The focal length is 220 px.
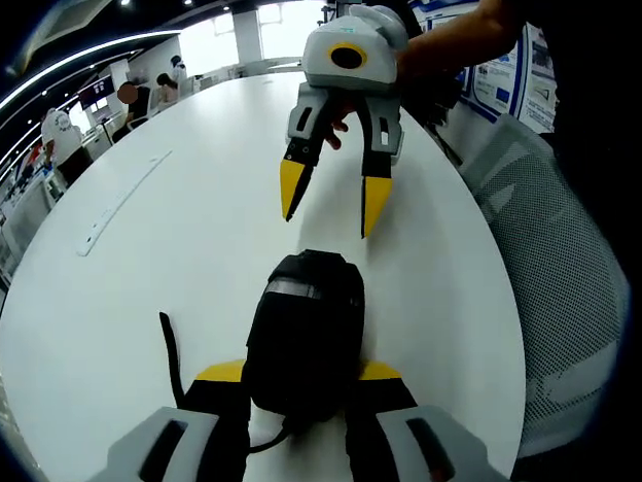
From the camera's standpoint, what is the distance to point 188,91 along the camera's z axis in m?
2.779

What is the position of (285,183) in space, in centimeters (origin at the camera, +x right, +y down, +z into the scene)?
(-2.9, -4.7, 17.5)

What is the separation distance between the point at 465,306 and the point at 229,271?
21.9 cm

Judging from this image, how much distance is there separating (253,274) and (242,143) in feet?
0.921

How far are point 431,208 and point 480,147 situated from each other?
0.627ft

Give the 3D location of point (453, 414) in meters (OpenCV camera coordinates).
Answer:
(0.104, 0.129, 0.104)

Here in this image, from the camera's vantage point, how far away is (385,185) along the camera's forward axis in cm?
16.5

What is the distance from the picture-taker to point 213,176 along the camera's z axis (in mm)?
284

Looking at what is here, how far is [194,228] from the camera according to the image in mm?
218

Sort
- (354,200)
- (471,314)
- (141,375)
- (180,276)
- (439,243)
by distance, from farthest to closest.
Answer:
(354,200)
(439,243)
(180,276)
(471,314)
(141,375)

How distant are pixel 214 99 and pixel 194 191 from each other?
73.9 centimetres

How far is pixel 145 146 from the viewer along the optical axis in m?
0.428

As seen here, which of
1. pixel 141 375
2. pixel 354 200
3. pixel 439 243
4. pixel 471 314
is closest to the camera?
pixel 141 375

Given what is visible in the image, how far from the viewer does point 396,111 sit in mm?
160

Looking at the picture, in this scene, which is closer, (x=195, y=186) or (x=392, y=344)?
(x=392, y=344)

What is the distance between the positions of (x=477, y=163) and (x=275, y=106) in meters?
0.515

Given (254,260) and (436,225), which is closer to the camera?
(254,260)

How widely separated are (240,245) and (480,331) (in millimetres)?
243

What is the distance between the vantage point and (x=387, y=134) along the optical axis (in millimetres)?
170

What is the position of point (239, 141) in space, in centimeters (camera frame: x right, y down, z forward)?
(-15.0, -18.9, 36.1)

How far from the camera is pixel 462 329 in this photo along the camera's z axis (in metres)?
0.149

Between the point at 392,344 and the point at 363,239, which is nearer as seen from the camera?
the point at 392,344

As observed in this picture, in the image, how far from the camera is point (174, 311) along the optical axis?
0.506ft
